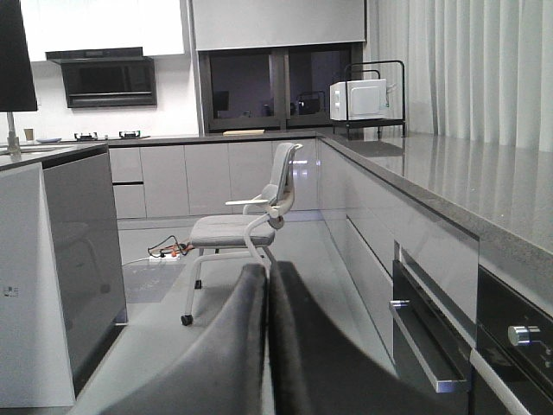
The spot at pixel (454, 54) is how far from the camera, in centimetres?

Depth: 224.7 cm.

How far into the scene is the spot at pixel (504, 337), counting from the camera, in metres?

The spot at pixel (504, 337) sits about 0.673 m away.

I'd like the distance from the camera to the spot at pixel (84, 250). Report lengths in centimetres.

It's 173.3 cm away.

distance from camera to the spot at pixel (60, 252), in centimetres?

It's roughly 153.6 cm from the lens.

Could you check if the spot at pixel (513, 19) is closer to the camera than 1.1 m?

no

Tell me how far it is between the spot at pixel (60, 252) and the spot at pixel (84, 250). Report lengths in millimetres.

roughly 198 mm

